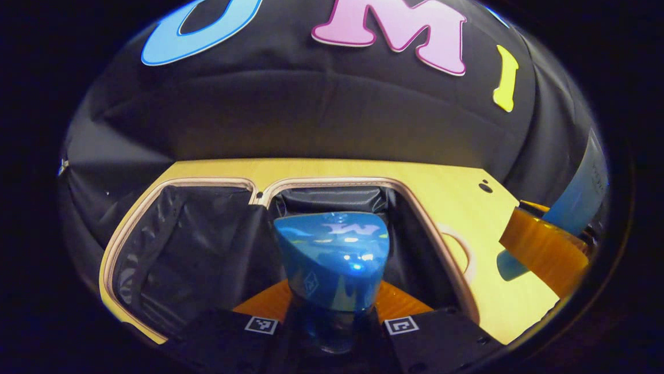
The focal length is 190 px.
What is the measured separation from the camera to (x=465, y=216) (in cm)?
33.7

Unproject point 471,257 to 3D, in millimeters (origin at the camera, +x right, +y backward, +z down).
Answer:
(253, -244, 145)

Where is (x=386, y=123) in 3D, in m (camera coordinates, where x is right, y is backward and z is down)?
(0.122, -0.390, -0.165)

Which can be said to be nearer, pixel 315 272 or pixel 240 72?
pixel 315 272

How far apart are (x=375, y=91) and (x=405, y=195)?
0.245 meters

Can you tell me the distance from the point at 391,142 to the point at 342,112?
0.154 metres

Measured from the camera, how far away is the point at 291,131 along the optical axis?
1.280 ft

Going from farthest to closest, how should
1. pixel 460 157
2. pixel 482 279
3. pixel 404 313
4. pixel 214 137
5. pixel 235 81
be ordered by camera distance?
pixel 460 157 > pixel 214 137 > pixel 235 81 > pixel 482 279 > pixel 404 313

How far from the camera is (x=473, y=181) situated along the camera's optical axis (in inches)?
18.30

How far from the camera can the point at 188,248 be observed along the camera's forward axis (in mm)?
194

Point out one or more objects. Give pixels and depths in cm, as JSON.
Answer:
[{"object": "blue bottle", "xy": [332, 262], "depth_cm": 6.9}, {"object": "open suitcase", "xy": [196, 251], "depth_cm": 19.6}, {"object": "bench", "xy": [443, 182], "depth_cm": 43.8}]

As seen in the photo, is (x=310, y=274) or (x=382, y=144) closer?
(x=310, y=274)

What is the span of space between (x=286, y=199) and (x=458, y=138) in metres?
0.490

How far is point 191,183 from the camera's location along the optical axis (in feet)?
0.968

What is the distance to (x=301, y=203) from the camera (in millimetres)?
284

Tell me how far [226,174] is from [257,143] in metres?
0.109

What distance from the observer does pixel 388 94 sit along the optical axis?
1.092 ft

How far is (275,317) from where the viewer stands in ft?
0.232
